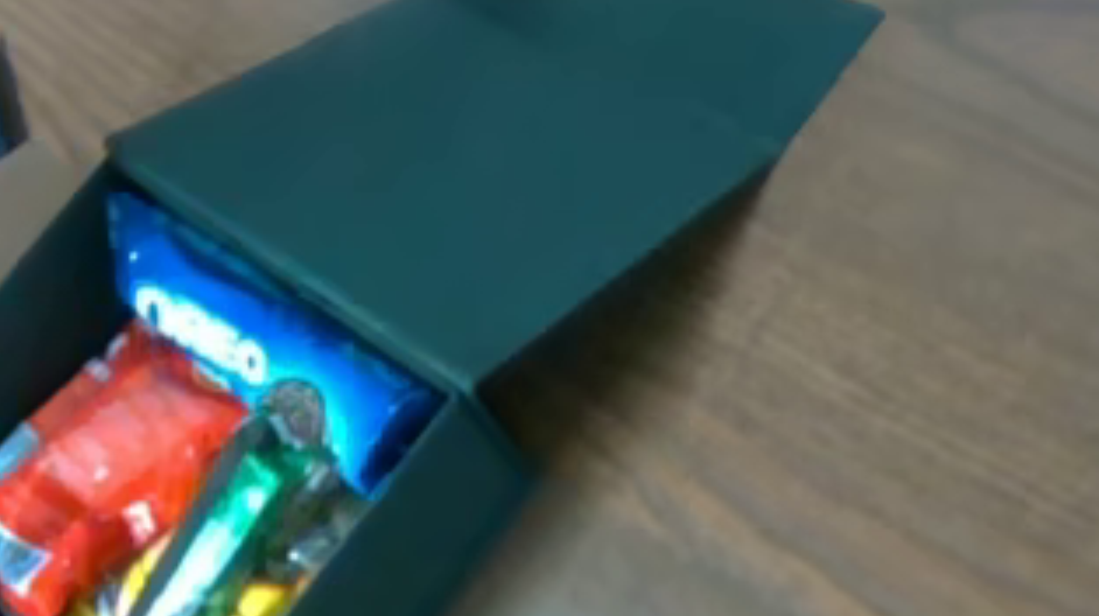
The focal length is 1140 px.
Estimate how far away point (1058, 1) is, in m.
0.453
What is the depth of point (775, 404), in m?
0.426
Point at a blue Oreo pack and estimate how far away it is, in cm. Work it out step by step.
Pixel: (278, 351)
Endpoints: (219, 378), (278, 296)
Apparent span = sqrt((278 - 219)^2 + (378 - 296)^2) = 101 px
Actual span ≈ 3.7 cm
Distance = focal length * actual span / apparent span = 1140 * 3.7 / 101 = 41.8 cm
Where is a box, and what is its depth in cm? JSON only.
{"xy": [474, 152], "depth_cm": 45.0}
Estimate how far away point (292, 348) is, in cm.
39.8
